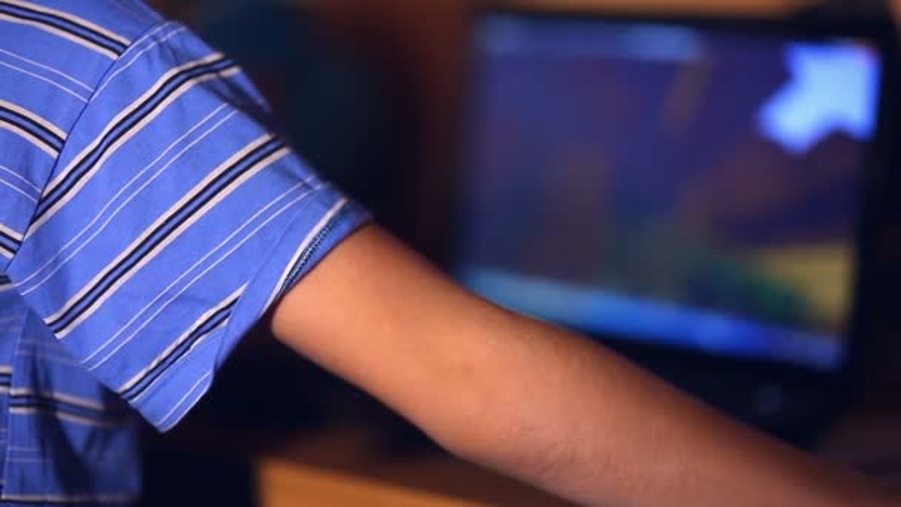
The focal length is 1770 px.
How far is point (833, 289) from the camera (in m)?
1.562
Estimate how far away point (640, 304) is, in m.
1.688
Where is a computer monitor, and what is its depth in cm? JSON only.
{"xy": [672, 180], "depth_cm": 165.1}
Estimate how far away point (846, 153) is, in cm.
153.7
